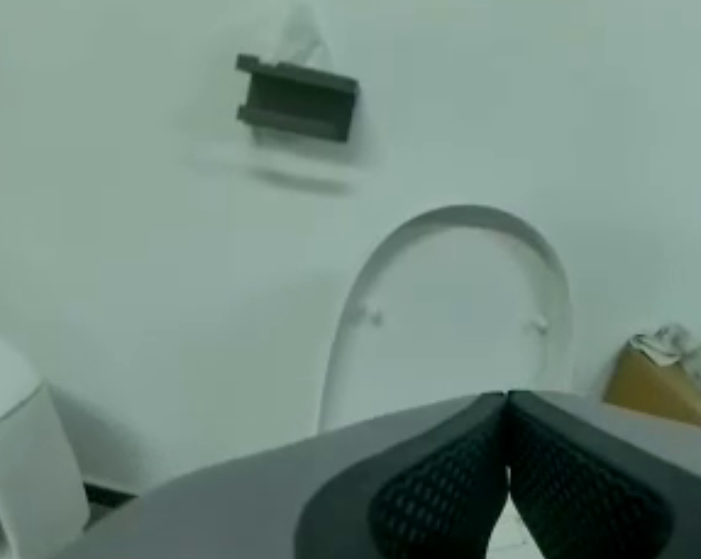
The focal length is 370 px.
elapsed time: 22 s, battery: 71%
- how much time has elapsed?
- 22 seconds
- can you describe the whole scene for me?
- the camera looks at a pale, greenish-white wall with a raised toilet seat and lid in front of it and a dark holder with a bit of tissue sticking out higher up. there's a white bin-like object at the left edge and a brown box-like thing with crumpled paper or cloth on top at the right. dark textured gripper fingers show at the bottom.
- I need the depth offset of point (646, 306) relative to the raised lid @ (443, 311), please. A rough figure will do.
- Approx. 18 cm
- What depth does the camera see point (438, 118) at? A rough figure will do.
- Approx. 55 cm
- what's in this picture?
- it's a gripper's view of a toilet with its seat and lid up against a pale wall, with a dark tissue holder mounted above.
